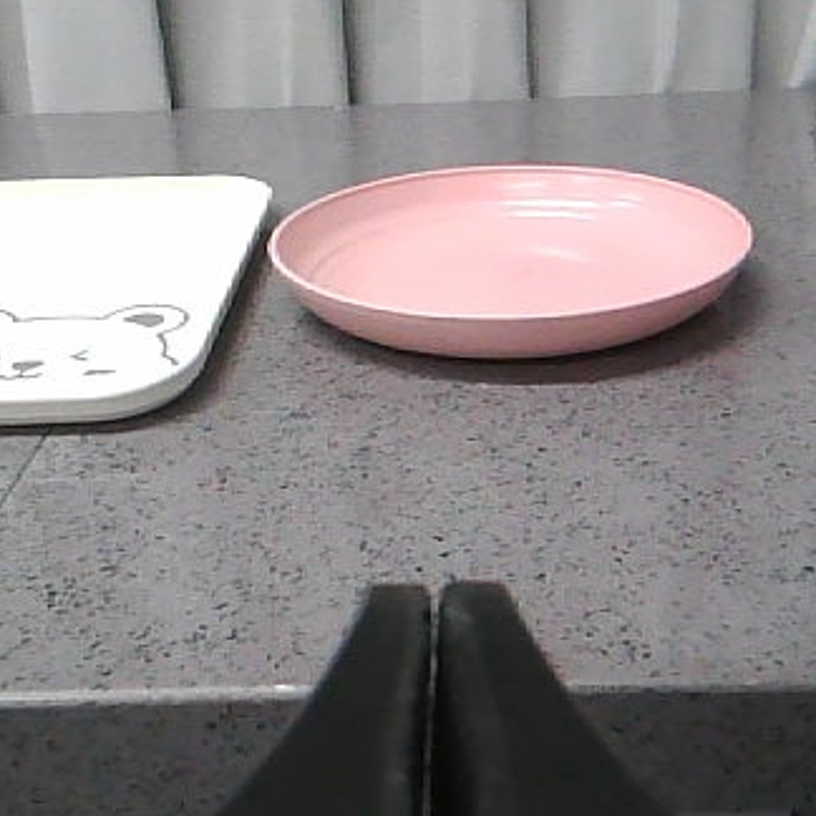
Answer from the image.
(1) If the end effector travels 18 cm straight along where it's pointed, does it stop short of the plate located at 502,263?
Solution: yes
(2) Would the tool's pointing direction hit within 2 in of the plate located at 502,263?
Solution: no
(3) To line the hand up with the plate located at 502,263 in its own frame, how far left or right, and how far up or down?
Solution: right by 3.4 cm and down by 8.4 cm
